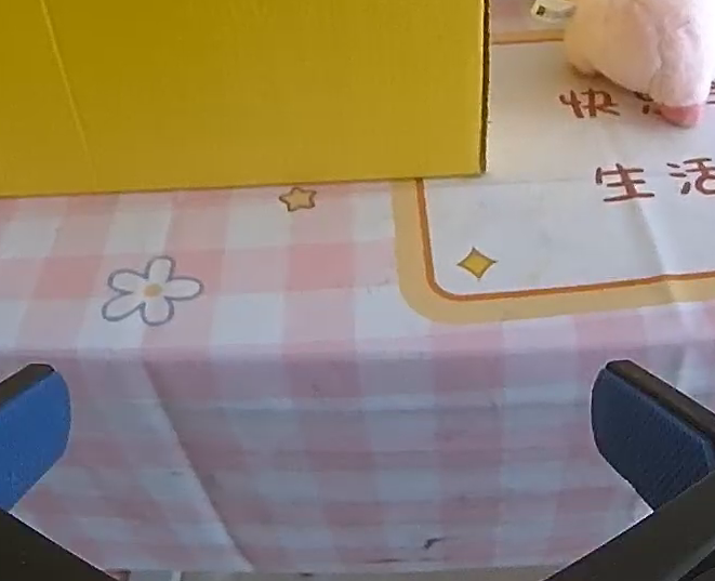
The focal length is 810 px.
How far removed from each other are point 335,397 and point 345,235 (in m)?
0.067

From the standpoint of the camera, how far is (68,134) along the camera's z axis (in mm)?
324

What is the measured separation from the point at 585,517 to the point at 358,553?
0.105m

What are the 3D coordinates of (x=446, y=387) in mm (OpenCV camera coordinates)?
(31, 35, 286)

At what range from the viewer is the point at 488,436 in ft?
0.994

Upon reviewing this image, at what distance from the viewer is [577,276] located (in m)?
0.297

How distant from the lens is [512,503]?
33.7 cm

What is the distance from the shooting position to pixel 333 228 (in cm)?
32.4

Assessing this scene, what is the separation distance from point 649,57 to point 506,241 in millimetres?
112

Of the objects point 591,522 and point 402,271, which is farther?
point 591,522

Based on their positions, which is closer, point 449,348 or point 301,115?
point 449,348

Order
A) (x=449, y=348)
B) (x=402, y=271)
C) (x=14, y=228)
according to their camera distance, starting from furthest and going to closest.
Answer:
1. (x=14, y=228)
2. (x=402, y=271)
3. (x=449, y=348)

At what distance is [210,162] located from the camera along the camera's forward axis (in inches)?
13.19

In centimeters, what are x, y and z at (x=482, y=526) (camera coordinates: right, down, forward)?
(5.6, 10.6, 34.9)

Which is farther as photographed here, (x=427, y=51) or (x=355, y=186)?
(x=355, y=186)

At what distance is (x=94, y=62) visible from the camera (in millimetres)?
298

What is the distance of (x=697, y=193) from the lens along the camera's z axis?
1.064 feet

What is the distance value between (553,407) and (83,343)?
0.174 metres

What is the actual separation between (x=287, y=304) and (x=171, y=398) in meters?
0.057

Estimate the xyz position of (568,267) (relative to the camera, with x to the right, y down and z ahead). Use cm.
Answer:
(8.0, -0.7, 30.1)

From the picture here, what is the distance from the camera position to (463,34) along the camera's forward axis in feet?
0.955

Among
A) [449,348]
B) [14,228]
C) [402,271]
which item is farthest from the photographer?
[14,228]

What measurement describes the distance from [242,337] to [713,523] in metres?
0.229
